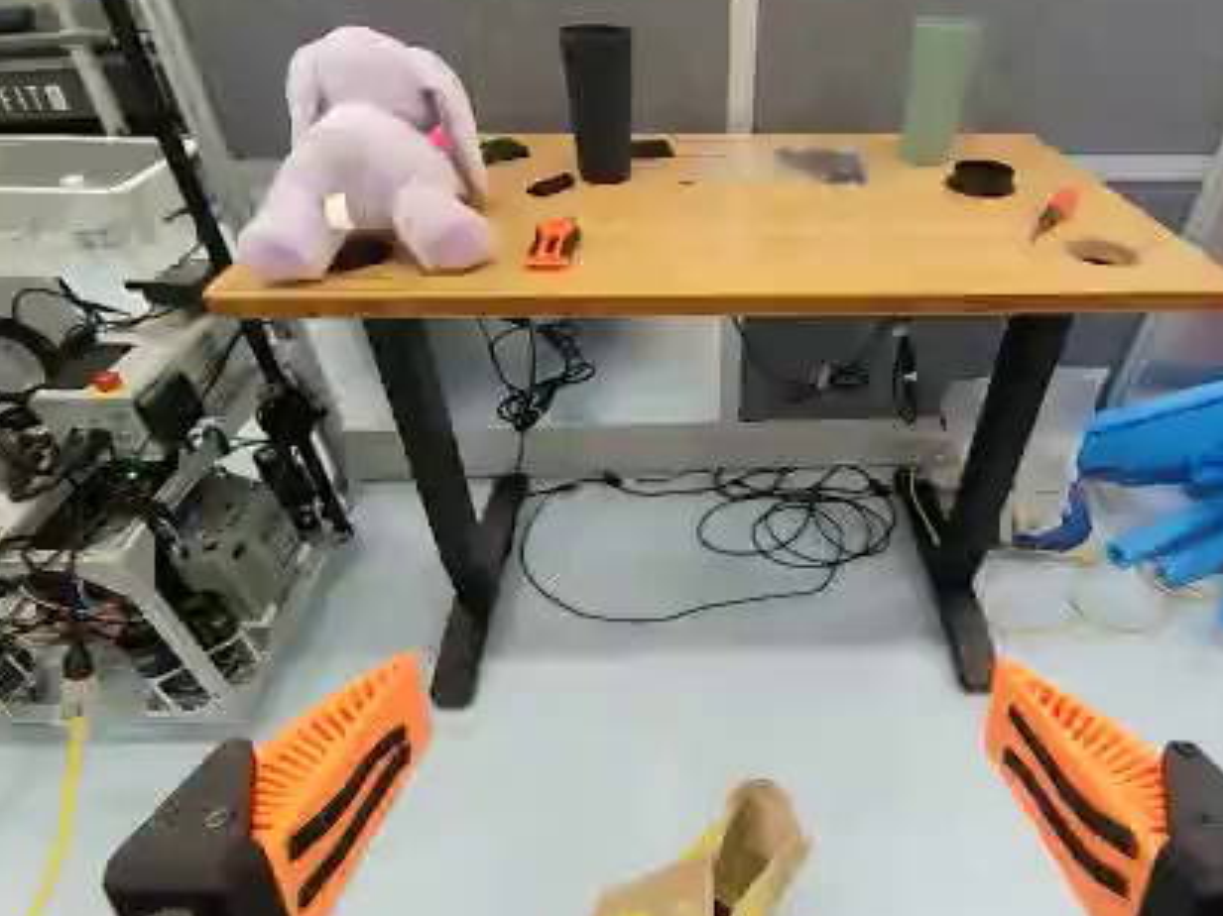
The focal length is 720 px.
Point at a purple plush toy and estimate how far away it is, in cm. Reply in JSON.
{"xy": [373, 159], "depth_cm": 67.3}
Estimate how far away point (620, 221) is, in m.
0.83
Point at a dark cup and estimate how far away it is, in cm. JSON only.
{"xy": [596, 102], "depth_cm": 86.0}
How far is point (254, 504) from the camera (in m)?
1.12
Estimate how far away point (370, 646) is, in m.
1.24
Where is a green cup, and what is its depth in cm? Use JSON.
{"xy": [938, 87], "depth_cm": 100.3}
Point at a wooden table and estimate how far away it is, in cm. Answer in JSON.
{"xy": [769, 248], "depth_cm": 77.9}
